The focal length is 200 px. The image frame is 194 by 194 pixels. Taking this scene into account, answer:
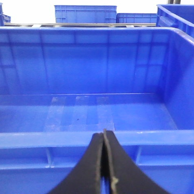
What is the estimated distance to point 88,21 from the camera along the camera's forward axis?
112.5 centimetres

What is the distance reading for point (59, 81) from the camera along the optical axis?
448 mm

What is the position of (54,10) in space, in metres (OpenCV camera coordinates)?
(-0.237, -0.487, 1.118)

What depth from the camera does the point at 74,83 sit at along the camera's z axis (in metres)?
0.451

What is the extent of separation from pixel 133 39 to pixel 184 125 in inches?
7.51

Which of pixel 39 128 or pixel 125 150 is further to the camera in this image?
pixel 39 128

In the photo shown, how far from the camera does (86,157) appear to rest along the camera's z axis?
8.6 centimetres

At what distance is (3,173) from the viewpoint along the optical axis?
0.181m

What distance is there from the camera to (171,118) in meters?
0.395

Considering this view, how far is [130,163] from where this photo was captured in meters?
0.080

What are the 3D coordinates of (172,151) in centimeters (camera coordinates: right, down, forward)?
(6.6, 4.8, 17.4)

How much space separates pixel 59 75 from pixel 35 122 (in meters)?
0.114

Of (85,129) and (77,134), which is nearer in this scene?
(77,134)

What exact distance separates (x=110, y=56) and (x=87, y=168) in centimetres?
36.0

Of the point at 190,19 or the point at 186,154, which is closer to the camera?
the point at 186,154

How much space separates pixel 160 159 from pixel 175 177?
38 millimetres

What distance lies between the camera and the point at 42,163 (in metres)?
0.172

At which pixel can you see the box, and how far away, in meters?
(32, 139), 0.150 meters
